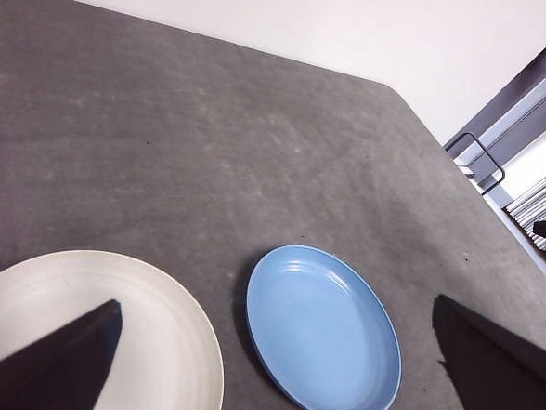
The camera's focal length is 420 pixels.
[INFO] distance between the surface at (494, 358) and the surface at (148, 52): 0.669 metres
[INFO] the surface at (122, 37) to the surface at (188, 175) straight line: 0.271 metres
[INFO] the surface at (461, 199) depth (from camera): 0.951 metres
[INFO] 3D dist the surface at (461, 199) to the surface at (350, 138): 0.316 metres
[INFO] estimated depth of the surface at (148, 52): 0.655 metres
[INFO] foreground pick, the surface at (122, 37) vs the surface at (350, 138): The surface at (122, 37)
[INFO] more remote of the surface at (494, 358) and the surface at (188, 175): The surface at (188, 175)
